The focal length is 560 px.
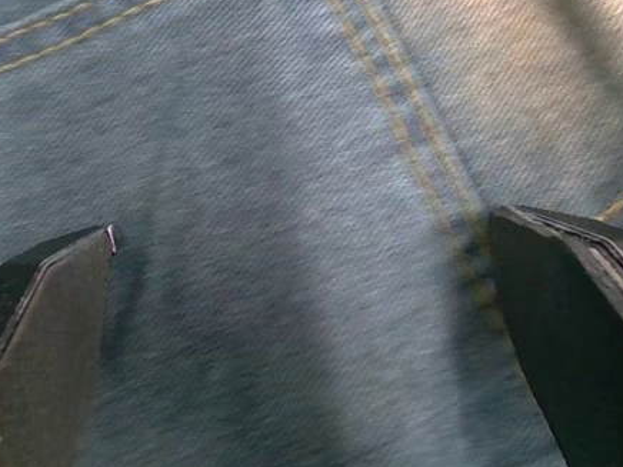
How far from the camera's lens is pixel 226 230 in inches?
3.97

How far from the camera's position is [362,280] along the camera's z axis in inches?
3.92

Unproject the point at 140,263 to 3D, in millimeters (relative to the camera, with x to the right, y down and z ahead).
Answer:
(-31, 5, 101)

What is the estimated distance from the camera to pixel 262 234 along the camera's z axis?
0.329 feet

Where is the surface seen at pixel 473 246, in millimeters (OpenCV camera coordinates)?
(29, 2, 102)

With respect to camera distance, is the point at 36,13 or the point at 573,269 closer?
the point at 573,269

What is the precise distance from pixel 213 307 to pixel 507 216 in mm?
52

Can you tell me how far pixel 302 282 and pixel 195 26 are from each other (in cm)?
5.6

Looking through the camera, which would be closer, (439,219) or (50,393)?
(50,393)

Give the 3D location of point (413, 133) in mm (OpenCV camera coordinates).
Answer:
(19, -19, 105)

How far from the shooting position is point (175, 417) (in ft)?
0.315

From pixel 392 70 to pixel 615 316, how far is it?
0.060 meters

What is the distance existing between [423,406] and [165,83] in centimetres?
7.6

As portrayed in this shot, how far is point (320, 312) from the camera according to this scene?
0.098 metres

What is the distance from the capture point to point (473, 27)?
108 millimetres

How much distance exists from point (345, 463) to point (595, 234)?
0.169 feet

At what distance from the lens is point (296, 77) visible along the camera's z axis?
4.18 inches

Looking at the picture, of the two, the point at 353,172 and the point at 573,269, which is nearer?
the point at 573,269

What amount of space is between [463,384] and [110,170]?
0.245 ft

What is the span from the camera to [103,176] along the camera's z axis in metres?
0.105

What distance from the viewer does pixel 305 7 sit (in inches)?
4.31
